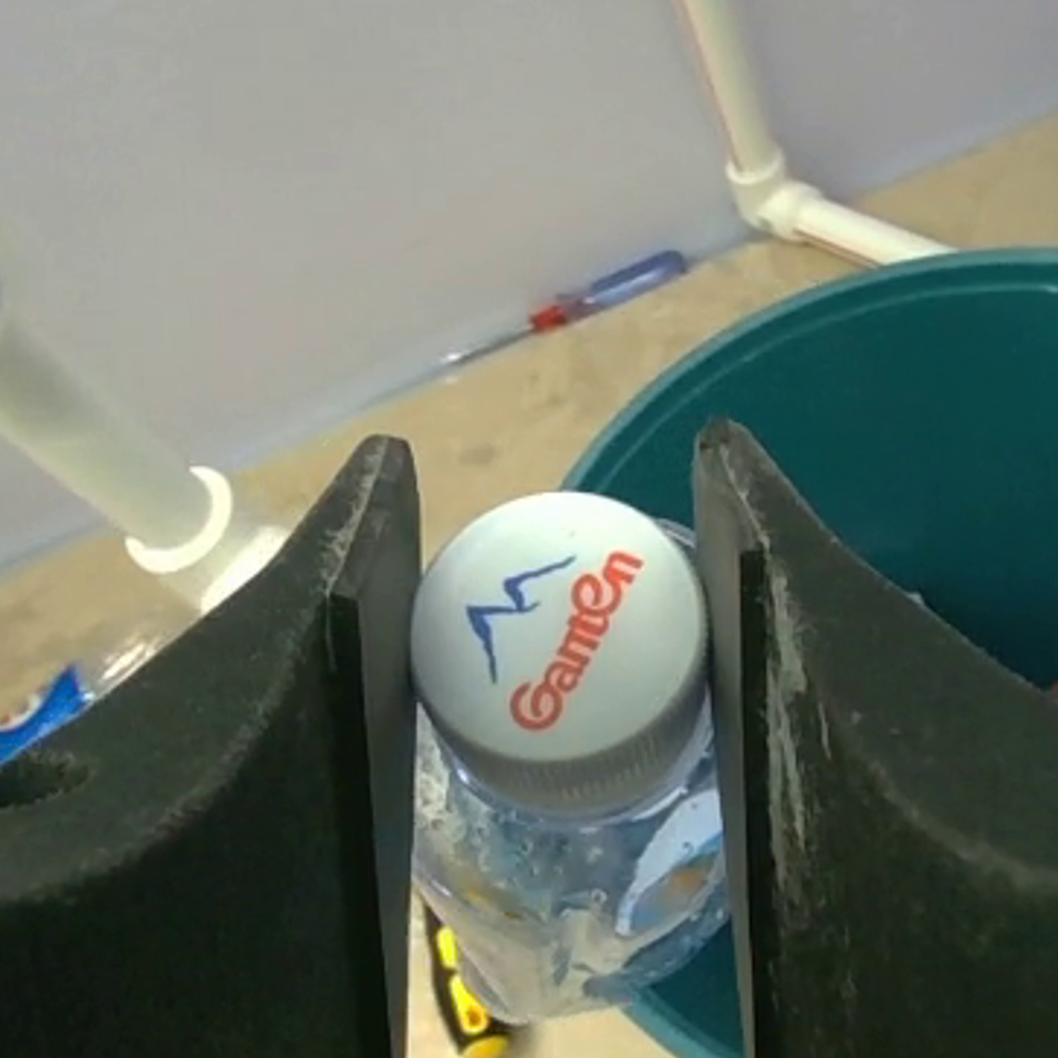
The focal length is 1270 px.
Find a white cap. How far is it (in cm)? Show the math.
Pixel: (563, 598)
Endpoints: (559, 494), (559, 811)
Span in pixels = 811 - 494 = 317 px
Physical span: about 3.2 cm
Depth = focal length * physical span / span in pixels = 1270 * 3.2 / 317 = 12.8 cm
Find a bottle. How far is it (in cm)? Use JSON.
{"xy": [563, 730], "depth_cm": 12.0}
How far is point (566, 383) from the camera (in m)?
0.659
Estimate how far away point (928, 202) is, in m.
0.656
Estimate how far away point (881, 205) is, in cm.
66.0
